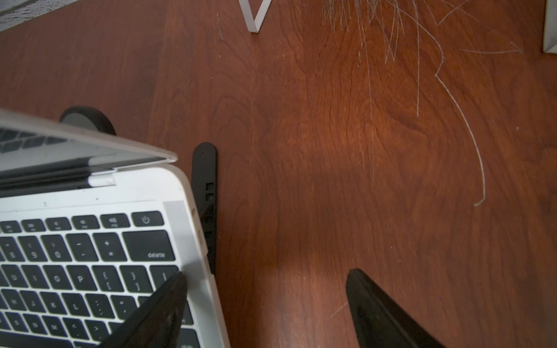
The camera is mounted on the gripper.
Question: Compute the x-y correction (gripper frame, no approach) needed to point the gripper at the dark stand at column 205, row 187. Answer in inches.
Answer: 2.8 in to the left, 0.9 in down

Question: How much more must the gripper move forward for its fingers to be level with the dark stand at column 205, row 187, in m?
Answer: 0.120 m

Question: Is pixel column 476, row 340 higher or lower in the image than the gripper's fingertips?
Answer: lower

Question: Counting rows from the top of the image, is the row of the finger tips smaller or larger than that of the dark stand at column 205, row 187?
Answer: larger

